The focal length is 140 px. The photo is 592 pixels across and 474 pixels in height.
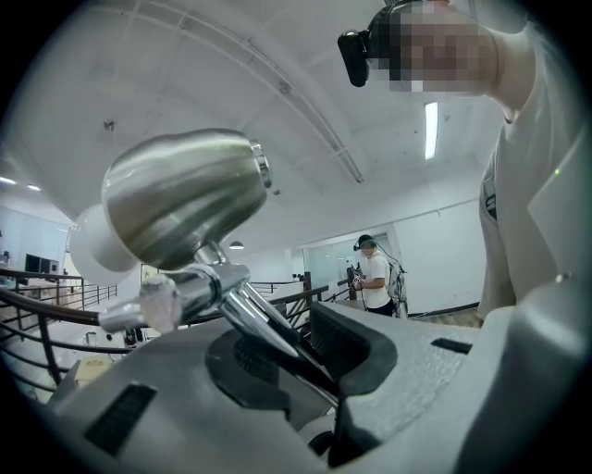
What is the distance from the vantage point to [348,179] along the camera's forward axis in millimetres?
3550

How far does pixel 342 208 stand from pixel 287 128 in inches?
100.08

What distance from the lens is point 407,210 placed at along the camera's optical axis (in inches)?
112.91

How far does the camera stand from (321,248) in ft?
19.565

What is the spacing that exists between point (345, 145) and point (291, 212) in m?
2.913

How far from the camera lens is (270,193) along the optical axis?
4.151 meters

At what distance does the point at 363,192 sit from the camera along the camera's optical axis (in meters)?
3.480

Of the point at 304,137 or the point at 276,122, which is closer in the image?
the point at 276,122

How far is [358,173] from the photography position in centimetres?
307.2

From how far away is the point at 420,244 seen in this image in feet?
9.748

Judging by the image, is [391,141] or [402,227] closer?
[391,141]

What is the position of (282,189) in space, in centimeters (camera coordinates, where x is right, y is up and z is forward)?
(-42.4, 137.7, 397.0)

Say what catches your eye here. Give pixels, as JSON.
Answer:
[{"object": "shade", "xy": [180, 194]}]

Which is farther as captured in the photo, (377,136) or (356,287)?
(377,136)

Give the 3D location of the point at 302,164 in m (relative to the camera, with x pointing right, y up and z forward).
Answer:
(0.137, 1.663, 3.020)

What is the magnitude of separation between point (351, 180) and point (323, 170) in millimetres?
876

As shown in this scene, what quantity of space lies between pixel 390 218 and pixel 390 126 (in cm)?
209.0

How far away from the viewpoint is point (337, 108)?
5.379ft
